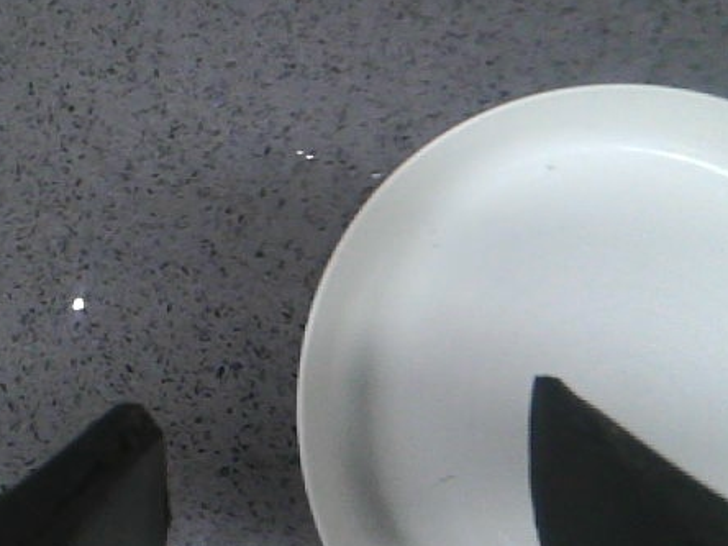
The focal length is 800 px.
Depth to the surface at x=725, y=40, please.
0.264 meters.
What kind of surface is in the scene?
It is a dark grey speckled surface, like a stone countertop.
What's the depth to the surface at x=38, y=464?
0.237 meters.
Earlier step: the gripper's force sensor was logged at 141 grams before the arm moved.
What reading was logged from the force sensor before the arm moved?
The force sensor reading was 141 grams.
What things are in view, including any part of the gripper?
A white plate and two dark gripper fingers.
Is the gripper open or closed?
It is open.
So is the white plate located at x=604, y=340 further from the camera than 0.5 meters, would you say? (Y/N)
N.
